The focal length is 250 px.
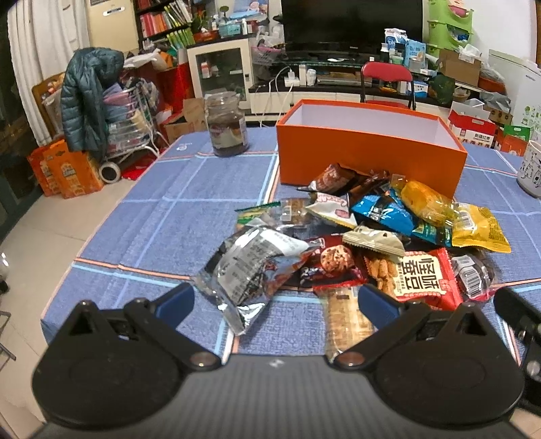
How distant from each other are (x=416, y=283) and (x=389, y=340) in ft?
0.637

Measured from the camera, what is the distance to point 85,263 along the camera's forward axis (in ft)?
1.024

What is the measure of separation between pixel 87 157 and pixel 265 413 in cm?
165.6

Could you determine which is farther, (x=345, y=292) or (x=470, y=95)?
(x=470, y=95)

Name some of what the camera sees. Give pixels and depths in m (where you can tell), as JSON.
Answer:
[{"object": "long cracker packet", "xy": [345, 321], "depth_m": 0.209}, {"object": "orange box", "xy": [369, 159], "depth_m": 0.337}, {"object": "white mug", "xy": [531, 169]}]

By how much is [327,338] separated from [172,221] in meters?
0.286

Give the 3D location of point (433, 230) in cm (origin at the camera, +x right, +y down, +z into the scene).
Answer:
(19.3, 0.8, 27.3)

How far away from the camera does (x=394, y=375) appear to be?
1.97 inches

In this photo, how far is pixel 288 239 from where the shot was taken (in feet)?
0.795

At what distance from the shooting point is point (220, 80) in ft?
5.445

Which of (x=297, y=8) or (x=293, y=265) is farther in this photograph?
(x=297, y=8)

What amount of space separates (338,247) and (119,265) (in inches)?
11.73

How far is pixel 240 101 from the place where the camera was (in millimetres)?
1644

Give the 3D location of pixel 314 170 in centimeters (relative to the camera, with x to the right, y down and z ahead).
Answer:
(5.5, -8.3, 38.0)

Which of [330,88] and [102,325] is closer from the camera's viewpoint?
[102,325]

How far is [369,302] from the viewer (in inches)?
4.78

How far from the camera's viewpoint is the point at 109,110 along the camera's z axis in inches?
42.01

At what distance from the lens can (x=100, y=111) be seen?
3.278 ft
